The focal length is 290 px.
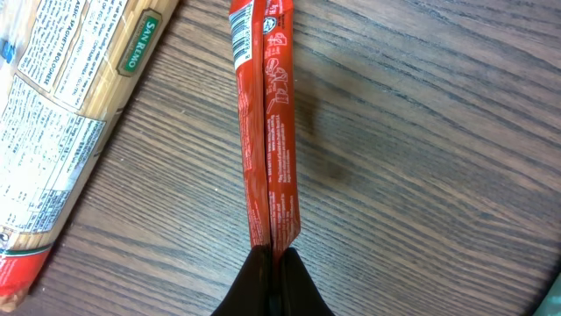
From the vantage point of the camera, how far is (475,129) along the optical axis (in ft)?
0.408

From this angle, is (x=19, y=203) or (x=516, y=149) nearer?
(x=516, y=149)

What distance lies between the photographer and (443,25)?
0.119 meters

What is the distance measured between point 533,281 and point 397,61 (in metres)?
0.121

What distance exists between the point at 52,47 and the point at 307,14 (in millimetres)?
116

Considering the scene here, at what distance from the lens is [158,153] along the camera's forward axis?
16.0 cm

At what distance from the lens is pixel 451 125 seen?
0.414 feet

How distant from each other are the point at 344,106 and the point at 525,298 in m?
0.126

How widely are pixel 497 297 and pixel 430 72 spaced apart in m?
0.114

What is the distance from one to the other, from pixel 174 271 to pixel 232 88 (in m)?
0.118

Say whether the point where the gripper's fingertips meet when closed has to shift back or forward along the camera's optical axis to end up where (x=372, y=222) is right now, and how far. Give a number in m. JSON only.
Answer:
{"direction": "forward", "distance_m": 0.048}

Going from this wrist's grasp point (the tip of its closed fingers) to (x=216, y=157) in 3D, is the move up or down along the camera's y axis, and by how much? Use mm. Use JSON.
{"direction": "up", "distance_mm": 34}

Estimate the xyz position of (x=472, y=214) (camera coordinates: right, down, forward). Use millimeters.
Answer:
(91, 27, 132)

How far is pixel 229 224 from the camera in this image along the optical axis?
0.160m

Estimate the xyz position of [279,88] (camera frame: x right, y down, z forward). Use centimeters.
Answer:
(0.0, -2.2, 9.2)

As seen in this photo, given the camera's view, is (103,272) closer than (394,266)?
No

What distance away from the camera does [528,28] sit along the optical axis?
0.113 meters

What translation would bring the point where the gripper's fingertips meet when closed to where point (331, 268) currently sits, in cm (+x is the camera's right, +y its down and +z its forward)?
(2.9, 2.5, 5.8)

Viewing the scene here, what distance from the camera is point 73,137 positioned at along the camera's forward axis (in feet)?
0.460

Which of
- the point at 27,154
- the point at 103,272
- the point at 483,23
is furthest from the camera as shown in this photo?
the point at 103,272

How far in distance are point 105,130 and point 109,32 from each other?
0.169ft

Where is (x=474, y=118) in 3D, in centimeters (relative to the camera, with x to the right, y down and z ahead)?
(8.6, -1.7, 12.4)

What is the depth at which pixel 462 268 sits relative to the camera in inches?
5.44

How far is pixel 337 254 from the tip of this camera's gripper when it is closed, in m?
0.066

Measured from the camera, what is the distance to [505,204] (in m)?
0.128

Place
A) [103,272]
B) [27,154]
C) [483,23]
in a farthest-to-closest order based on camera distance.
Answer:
1. [103,272]
2. [27,154]
3. [483,23]

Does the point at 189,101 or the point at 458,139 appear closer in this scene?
the point at 458,139
